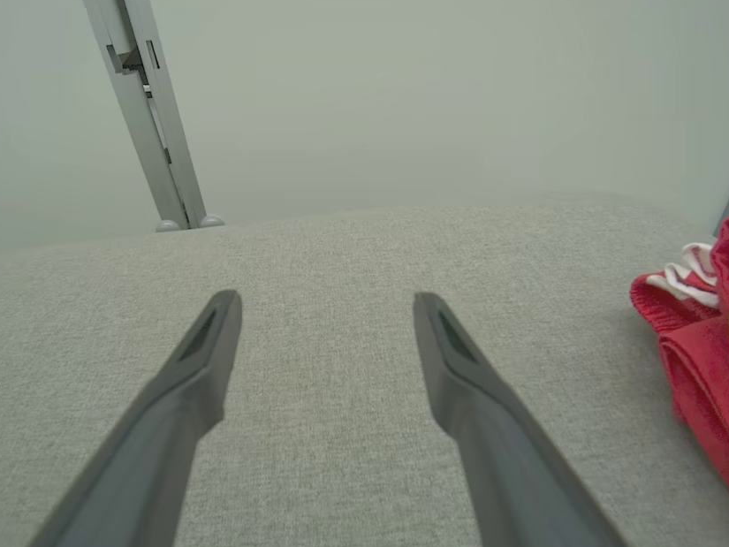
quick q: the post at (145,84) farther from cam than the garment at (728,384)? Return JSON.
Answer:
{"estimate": true}
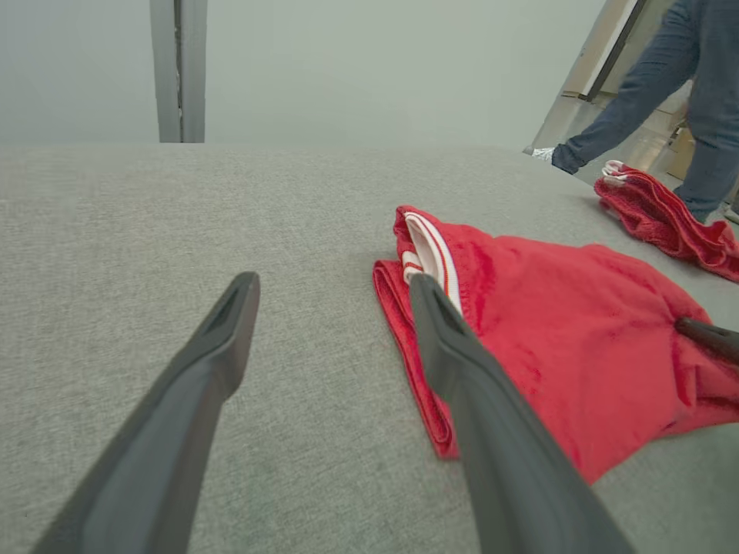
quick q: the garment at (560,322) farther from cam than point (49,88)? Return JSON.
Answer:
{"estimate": false}
